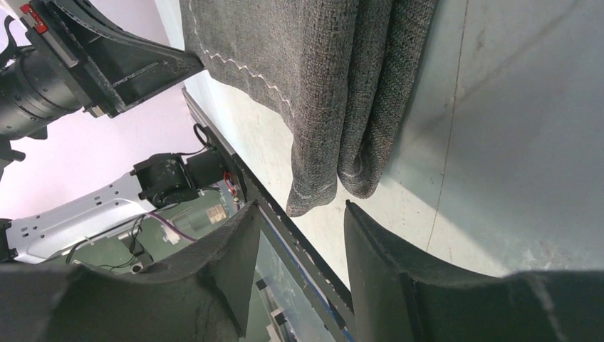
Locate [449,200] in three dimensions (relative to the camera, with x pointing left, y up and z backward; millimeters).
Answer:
(-59, -12, -124)

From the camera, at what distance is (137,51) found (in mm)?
273

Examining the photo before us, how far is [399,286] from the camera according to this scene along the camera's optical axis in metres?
0.064

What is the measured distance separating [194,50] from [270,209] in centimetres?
22.7

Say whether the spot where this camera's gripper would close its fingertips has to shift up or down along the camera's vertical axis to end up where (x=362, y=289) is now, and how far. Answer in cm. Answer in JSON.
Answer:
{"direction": "down", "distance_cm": 2.2}

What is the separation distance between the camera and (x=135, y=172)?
51.2cm

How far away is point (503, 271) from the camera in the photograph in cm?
11.3

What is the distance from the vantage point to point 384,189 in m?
0.163

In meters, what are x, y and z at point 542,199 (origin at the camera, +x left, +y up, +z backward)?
(-0.070, -0.008, -0.090)

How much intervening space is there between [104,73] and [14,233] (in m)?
0.364

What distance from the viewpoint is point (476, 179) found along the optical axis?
0.108 metres

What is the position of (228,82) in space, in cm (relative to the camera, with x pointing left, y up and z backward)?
(6.9, 8.0, -27.7)

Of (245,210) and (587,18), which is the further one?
(245,210)

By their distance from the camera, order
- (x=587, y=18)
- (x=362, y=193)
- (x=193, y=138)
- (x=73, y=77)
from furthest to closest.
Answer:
(x=193, y=138), (x=73, y=77), (x=362, y=193), (x=587, y=18)

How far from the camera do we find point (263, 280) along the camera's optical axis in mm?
902

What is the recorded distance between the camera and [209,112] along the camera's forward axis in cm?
56.5

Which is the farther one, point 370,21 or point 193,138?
point 193,138

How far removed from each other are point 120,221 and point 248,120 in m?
0.334

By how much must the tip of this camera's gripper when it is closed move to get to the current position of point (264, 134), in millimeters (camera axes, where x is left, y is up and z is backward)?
(39, 54, -163)

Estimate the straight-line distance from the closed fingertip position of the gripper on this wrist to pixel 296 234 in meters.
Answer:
0.222

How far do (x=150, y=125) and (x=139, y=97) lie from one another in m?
0.556

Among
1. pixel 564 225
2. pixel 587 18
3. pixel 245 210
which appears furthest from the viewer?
pixel 245 210

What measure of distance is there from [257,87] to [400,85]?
148mm

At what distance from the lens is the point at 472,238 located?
12.1 centimetres

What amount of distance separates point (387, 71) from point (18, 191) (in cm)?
91.6

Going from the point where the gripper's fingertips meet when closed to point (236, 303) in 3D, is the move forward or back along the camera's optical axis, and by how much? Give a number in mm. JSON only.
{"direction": "back", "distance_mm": 55}

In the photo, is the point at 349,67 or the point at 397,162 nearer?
the point at 349,67
